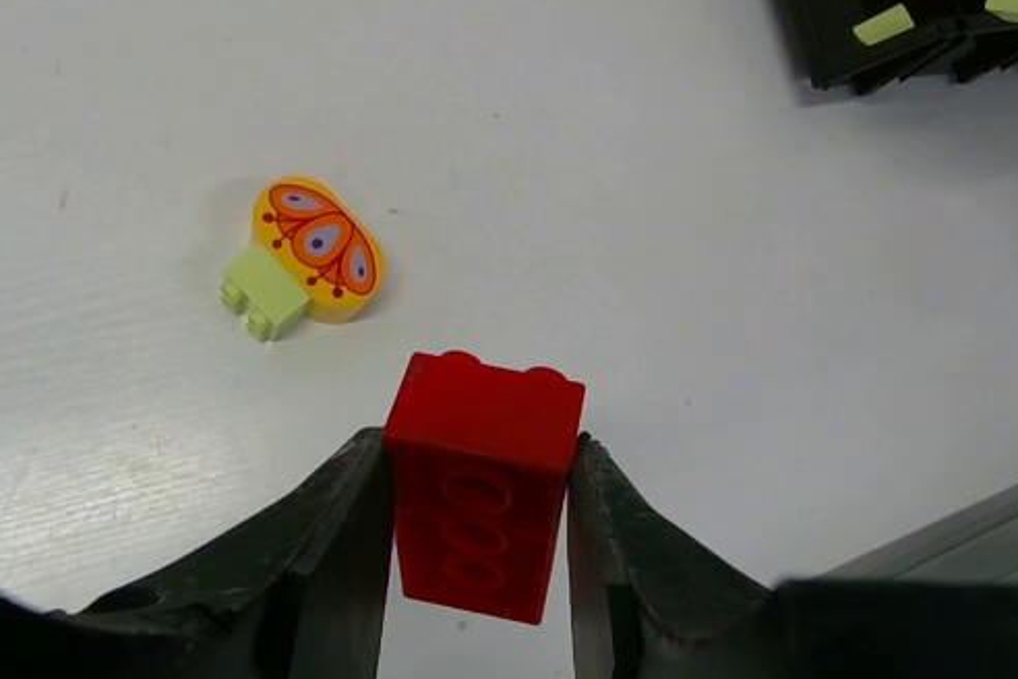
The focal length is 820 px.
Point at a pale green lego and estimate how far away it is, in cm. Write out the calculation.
Position in the image: (261, 288)
Opposite edges: (231, 263), (291, 323)
Apparent size = sqrt((291 - 231)^2 + (323 - 263)^2) = 85 px
True size ≈ 3.4 cm
Distance = focal length * true size / apparent size = 820 * 3.4 / 85 = 32.8 cm
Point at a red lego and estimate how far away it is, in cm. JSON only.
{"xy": [478, 437], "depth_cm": 13.6}
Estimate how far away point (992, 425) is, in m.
0.49
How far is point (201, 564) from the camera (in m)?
0.09
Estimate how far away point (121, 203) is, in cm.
34.9
